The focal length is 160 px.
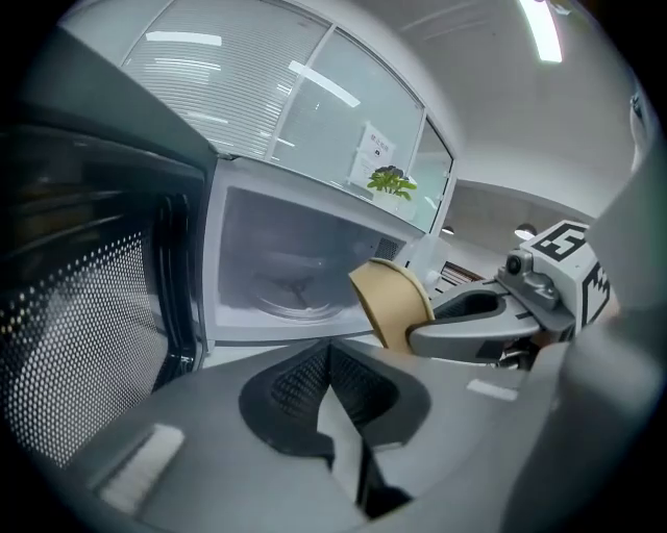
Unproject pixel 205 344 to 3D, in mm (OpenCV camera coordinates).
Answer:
(-164, 105, 161)

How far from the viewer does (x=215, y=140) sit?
0.541 metres

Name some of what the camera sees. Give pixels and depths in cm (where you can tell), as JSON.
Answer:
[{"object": "microwave door", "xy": [83, 303]}, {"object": "container", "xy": [392, 303], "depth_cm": 12.4}]

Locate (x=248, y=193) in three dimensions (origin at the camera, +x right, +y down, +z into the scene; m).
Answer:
(-0.084, -0.073, 0.141)

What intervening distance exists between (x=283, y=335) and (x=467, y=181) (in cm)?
287.5

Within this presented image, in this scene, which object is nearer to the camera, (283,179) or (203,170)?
(203,170)

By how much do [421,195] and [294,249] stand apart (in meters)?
1.865

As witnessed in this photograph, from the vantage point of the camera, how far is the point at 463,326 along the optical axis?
93 mm

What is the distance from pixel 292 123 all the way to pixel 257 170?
89.8 centimetres

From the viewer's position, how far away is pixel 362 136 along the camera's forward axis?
90.8 centimetres

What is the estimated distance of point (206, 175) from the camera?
0.303ft

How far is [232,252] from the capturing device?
0.368 m

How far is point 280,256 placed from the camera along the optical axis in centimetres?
45.8

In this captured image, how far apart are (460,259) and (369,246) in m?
4.462

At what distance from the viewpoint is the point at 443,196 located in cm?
175.9

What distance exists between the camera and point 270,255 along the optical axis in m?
0.441

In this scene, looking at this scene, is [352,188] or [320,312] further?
[352,188]

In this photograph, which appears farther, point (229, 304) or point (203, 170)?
point (229, 304)
